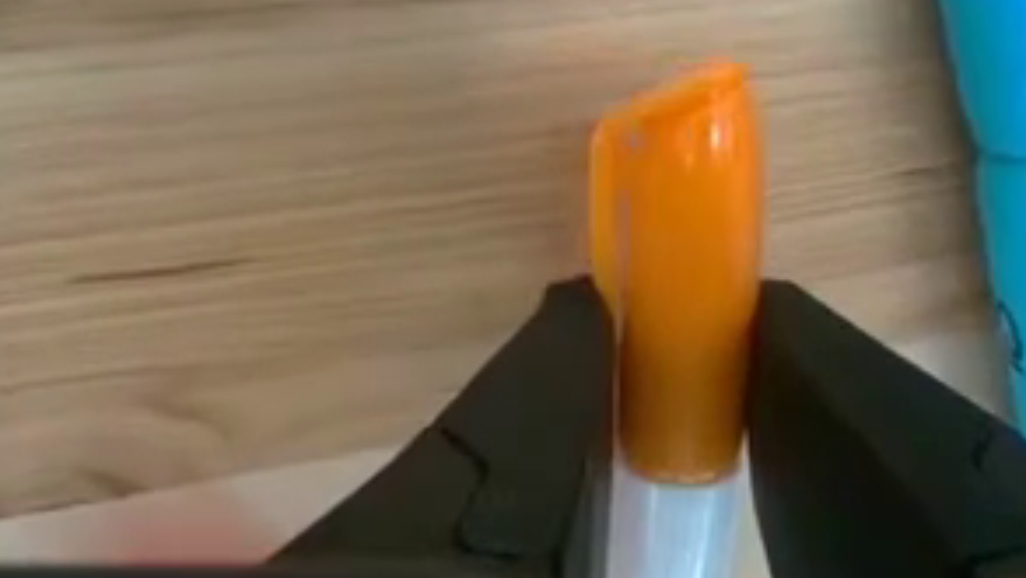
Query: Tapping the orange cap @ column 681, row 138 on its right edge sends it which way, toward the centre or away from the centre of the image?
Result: Toward the centre.
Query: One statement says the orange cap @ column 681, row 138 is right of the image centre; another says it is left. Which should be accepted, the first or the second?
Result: The first.
